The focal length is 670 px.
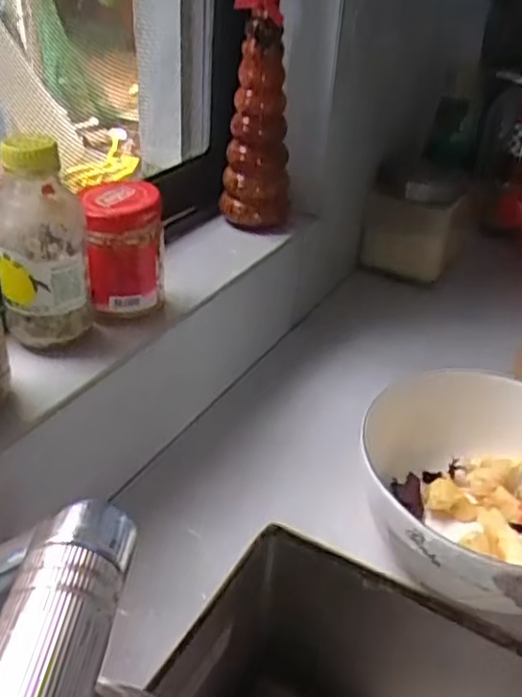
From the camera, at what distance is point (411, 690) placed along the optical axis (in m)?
0.54

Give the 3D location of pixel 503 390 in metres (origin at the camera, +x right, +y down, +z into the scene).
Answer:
(0.204, 0.035, 0.564)

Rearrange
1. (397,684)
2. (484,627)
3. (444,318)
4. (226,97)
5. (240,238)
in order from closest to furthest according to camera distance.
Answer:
(484,627), (397,684), (226,97), (240,238), (444,318)

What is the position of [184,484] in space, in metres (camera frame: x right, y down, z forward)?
(-0.065, 0.116, 0.565)

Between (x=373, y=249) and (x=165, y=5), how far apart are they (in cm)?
37.2

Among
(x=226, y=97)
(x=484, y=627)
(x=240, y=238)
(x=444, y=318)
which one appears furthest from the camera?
(x=444, y=318)

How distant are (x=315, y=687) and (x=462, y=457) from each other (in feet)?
0.77

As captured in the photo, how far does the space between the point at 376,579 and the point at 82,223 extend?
34.4 centimetres

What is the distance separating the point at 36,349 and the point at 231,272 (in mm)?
332

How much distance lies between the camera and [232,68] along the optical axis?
620 mm

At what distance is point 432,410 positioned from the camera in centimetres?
56.7

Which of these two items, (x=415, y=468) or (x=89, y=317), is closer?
(x=89, y=317)

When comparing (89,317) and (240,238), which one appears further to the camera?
(240,238)

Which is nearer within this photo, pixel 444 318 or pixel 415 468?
pixel 415 468

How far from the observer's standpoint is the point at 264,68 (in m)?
0.60

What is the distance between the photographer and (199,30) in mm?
646

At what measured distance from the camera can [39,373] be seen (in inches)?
18.84

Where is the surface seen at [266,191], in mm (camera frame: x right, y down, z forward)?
(5, -158, 672)

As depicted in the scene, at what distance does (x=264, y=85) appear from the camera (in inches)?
24.25

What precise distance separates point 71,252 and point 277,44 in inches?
11.18

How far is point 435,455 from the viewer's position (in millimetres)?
578

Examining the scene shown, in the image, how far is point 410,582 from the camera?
0.49 meters

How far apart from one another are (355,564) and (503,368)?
1.956ft
